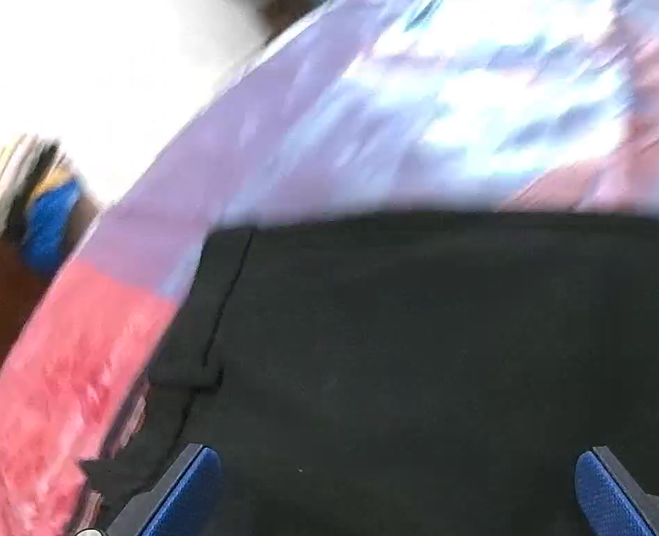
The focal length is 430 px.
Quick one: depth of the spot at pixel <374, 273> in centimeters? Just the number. 21.6
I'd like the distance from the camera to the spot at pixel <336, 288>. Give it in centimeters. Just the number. 21.9
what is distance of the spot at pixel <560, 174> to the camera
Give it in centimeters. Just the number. 21.5
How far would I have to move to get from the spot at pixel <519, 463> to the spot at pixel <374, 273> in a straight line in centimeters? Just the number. 11.7
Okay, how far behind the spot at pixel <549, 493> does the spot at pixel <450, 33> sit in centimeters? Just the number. 28.8
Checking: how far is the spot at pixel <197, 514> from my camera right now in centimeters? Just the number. 10.5
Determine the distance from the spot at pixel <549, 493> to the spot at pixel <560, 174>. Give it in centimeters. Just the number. 17.4
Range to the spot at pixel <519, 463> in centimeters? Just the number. 12.7
